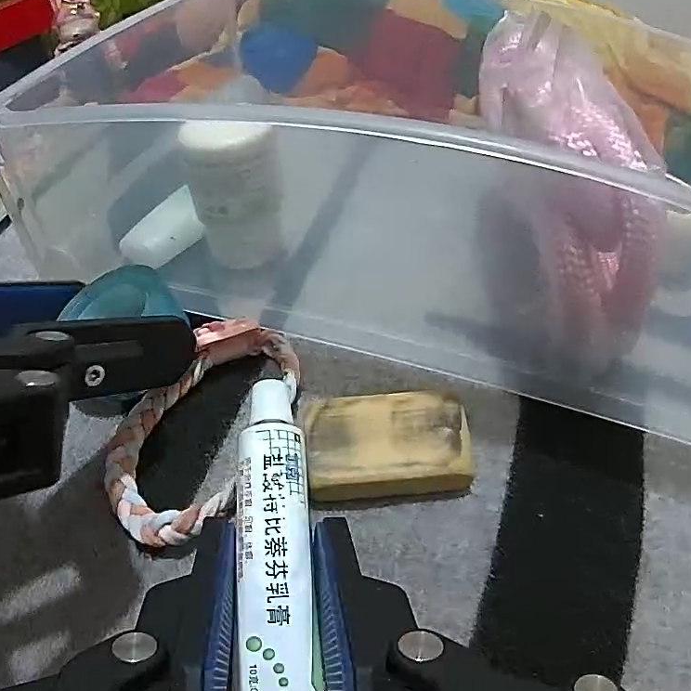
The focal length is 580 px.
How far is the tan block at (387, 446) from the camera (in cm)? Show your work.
True span ≈ 2.5 cm
Edge pixels: (383, 394), (391, 498)
Span in pixels = √((391 - 383)² + (498 - 394)²) = 104 px
Depth = focal length × true span / span in pixels = 580 × 2.5 / 104 = 13.9 cm
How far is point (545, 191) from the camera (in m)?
0.095
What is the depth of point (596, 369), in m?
0.124
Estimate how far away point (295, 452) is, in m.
0.125
